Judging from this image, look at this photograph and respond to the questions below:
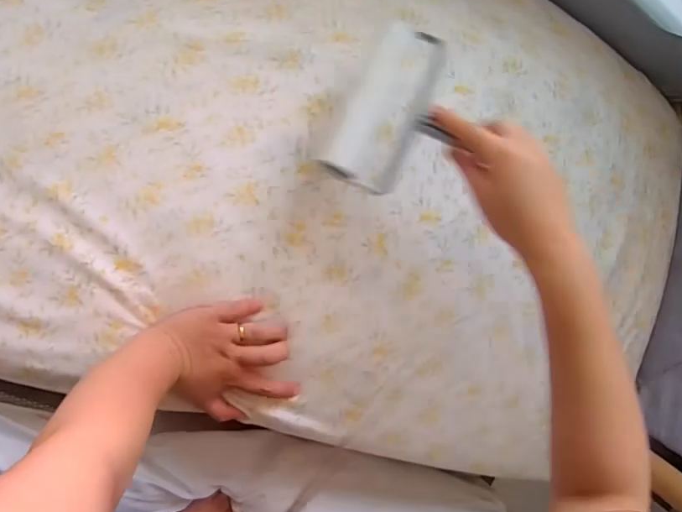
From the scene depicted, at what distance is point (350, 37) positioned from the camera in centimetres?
51.5

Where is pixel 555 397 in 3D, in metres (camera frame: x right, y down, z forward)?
(0.181, 0.100, 0.383)

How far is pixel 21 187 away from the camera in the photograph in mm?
425

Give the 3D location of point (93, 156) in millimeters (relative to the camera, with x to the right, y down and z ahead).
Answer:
(-226, -103, 444)

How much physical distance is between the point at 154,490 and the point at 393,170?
1.555 feet

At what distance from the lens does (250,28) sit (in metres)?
0.478

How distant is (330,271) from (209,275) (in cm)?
12.3

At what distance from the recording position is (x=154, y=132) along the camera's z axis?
1.495 ft

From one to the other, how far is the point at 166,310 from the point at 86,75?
0.251m

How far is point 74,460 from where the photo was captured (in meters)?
0.242

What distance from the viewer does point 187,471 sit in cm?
58.7

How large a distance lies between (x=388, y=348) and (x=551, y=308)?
225mm

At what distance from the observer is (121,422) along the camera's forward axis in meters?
0.303

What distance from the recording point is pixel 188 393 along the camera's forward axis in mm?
492

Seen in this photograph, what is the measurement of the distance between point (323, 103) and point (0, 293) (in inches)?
14.84

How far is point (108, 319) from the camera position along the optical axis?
1.542 ft

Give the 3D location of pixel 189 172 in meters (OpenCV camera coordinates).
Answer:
(-0.140, -0.082, 0.474)
